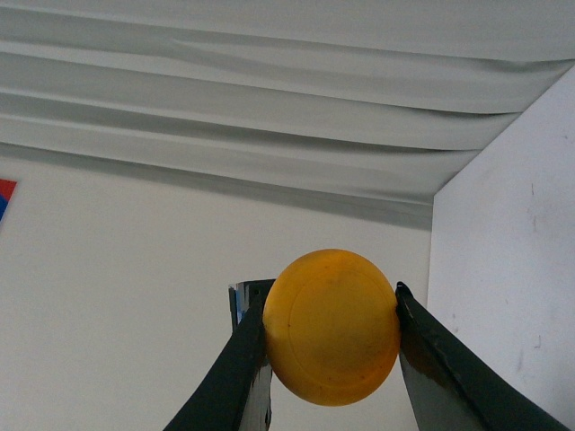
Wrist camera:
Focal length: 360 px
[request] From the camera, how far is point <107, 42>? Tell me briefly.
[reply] 49.1 cm or so.
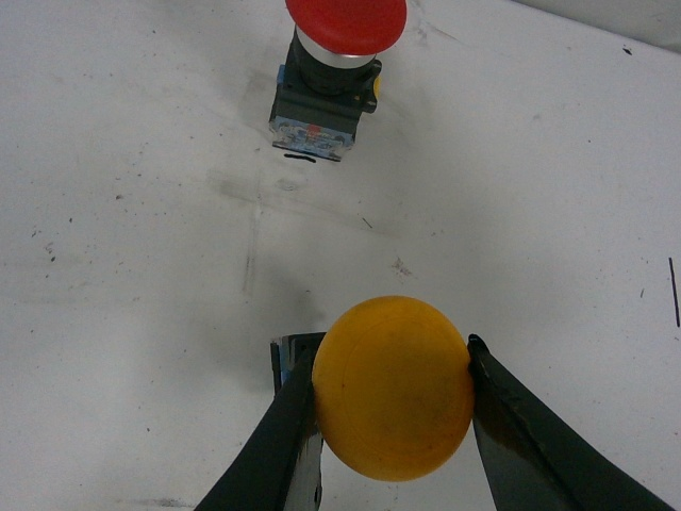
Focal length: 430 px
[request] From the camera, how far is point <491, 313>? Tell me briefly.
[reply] 19.4 cm or so.
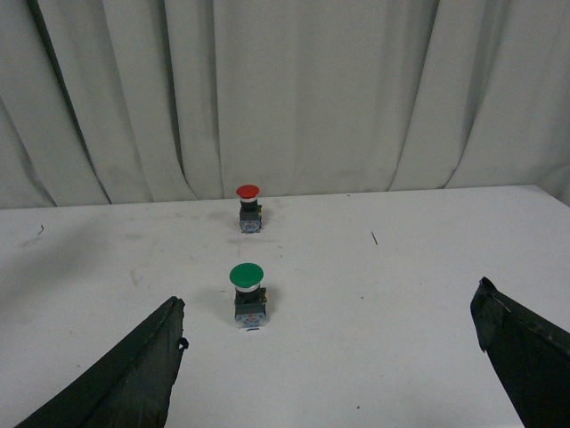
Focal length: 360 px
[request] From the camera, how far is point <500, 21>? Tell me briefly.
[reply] 54.1 cm or so.
